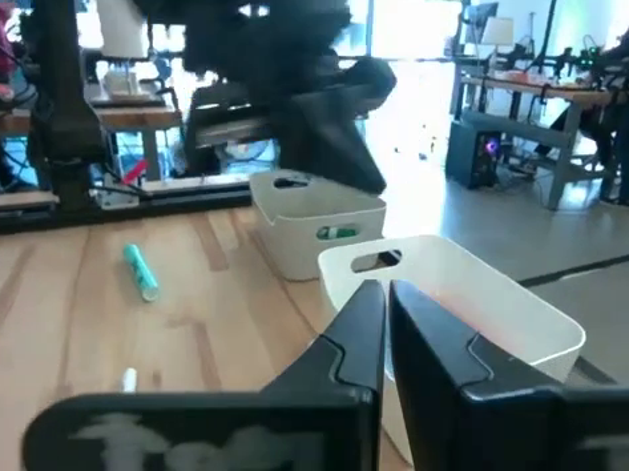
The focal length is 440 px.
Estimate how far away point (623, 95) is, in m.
3.072
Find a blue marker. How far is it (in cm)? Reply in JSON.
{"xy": [146, 282], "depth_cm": 46.2}
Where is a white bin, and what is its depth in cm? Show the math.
Location: (507, 313)
Edge pixels: (319, 262), (582, 330)
Size in the image = sqrt((582 - 319)^2 + (330 - 262)^2) = 272 px
Physical size: about 21.4 cm
Distance = focal length * physical size / size in the image = 440 * 21.4 / 272 = 34.6 cm
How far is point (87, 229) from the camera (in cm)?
61.5
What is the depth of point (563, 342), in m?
0.312
